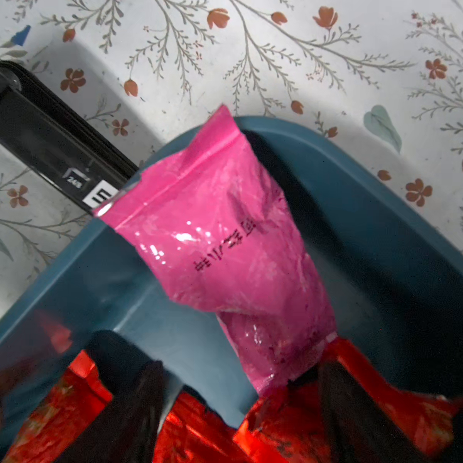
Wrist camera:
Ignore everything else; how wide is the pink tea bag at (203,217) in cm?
4.9 centimeters
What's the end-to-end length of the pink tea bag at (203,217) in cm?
9.5 centimeters
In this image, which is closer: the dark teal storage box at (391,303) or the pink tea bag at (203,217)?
the pink tea bag
